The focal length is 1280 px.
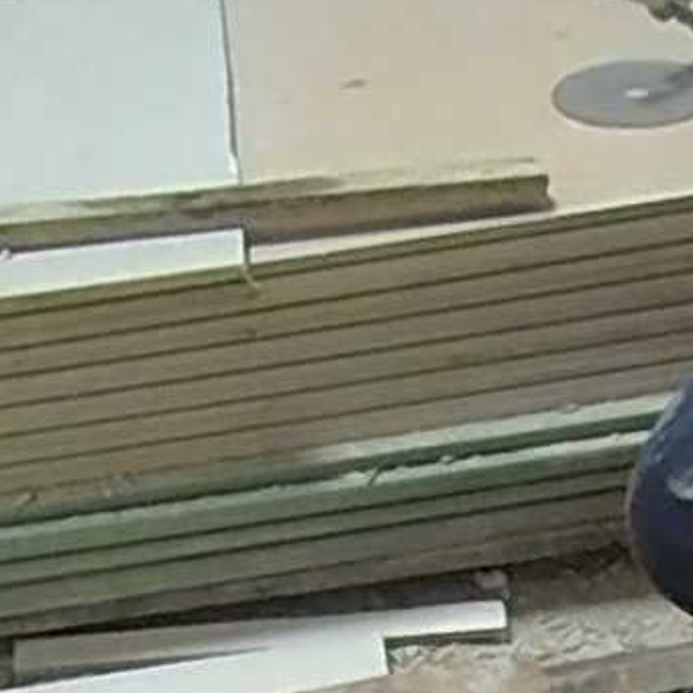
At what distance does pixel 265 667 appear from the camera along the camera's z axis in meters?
0.775

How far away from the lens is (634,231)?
0.710 metres

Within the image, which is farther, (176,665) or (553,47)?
(553,47)

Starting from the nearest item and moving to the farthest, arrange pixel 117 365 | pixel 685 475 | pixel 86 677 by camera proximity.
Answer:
1. pixel 685 475
2. pixel 117 365
3. pixel 86 677

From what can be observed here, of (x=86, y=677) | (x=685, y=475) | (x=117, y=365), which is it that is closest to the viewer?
(x=685, y=475)

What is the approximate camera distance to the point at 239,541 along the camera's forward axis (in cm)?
74.6

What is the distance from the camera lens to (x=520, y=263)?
701 millimetres

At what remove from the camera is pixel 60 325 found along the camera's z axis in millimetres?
665

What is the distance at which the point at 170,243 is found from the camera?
2.195 feet

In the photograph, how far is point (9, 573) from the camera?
73.6 cm

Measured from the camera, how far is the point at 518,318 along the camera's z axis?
70.9 cm

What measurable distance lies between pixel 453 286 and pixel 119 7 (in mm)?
469

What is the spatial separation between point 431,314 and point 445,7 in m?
0.336

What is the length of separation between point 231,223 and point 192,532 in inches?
7.24

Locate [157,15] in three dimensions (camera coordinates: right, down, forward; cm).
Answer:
(-14.7, -25.4, 105.9)

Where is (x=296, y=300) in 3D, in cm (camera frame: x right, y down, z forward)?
(-2.6, -2.3, 68.3)

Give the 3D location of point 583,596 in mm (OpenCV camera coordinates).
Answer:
(147, 153, 776)

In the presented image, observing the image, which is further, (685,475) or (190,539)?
(190,539)

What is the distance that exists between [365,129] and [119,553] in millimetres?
291

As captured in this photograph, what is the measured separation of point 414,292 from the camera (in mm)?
695

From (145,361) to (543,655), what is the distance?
0.292 metres

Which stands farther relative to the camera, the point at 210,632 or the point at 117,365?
the point at 210,632

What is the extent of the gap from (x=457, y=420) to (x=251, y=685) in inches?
8.49
